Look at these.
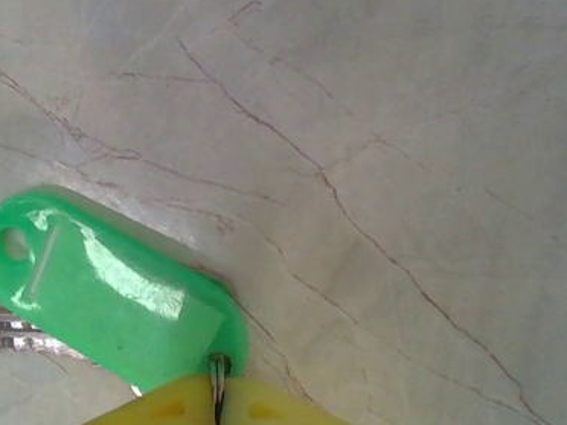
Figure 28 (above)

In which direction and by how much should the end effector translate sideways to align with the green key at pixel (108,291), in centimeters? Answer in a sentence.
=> My estimate is 1.8 cm left.
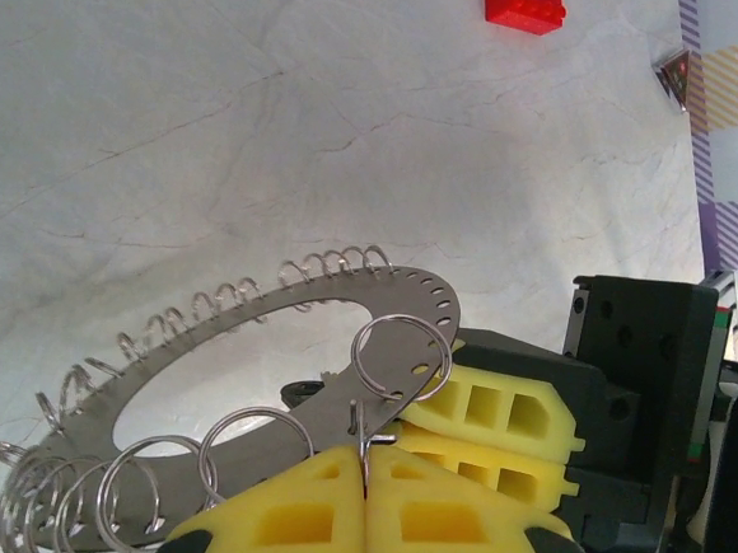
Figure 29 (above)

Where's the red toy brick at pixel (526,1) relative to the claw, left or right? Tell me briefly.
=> Right, as far as I can tell.
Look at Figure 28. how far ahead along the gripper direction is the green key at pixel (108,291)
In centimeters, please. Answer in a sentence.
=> I'd say 1.2 cm.
